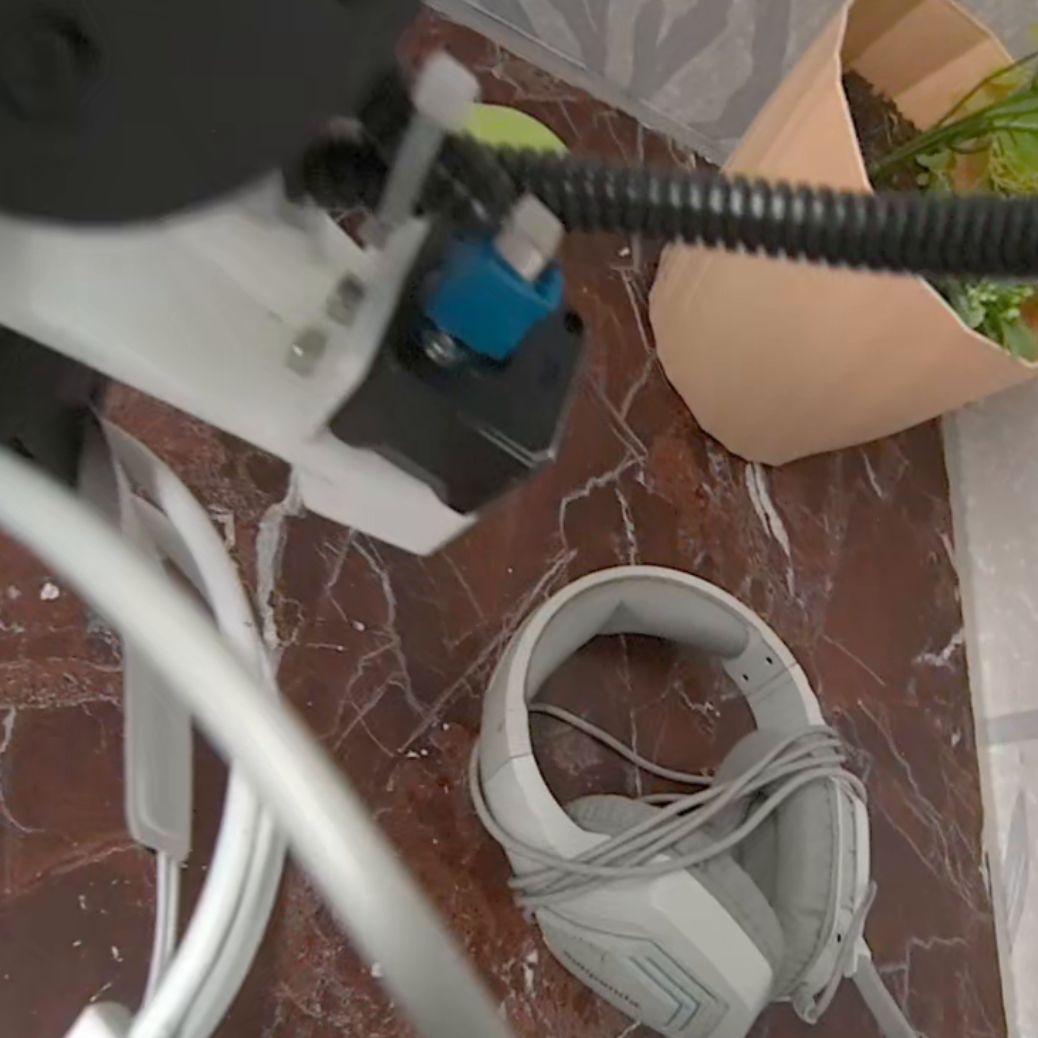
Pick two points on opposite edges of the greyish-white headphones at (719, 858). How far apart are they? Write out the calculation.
True size ≈ 16.1 cm
Opposite edges: (548, 945), (863, 787)
Apparent size = √((863 - 548)² + (945 - 787)²) = 352 px
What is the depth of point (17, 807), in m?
0.345
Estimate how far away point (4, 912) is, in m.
0.335
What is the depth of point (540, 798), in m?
0.391
